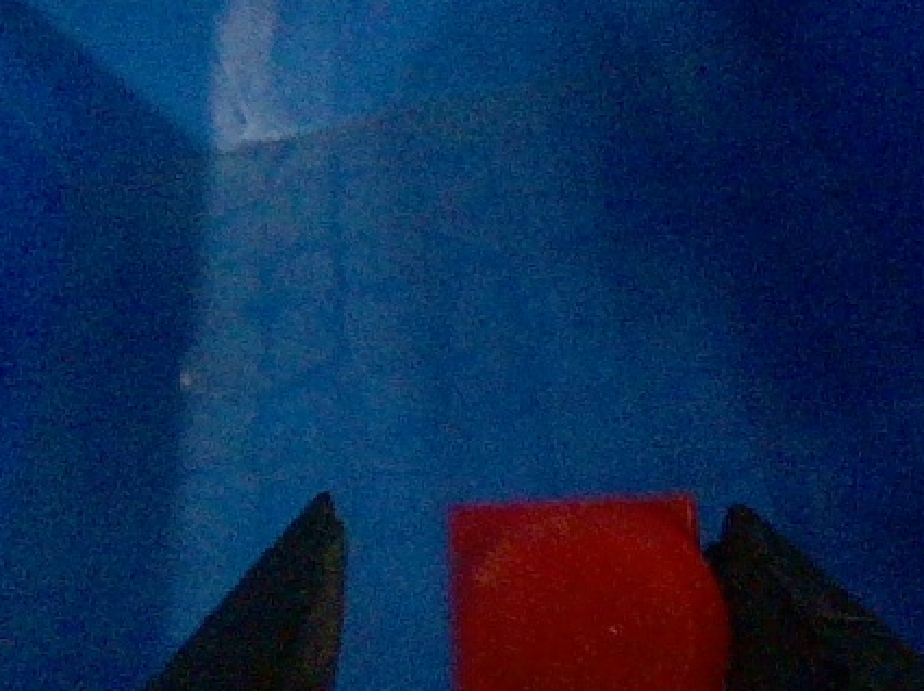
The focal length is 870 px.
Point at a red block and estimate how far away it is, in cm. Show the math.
Location: (588, 633)
Edge pixels: (452, 641), (726, 634)
Apparent span = √((726 - 452)² + (641 - 634)²) = 274 px
Real span ≈ 2.8 cm
Distance = focal length · real span / apparent span = 870 · 2.8 / 274 = 8.9 cm
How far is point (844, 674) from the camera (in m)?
0.07
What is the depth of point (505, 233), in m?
0.33
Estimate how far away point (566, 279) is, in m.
0.31
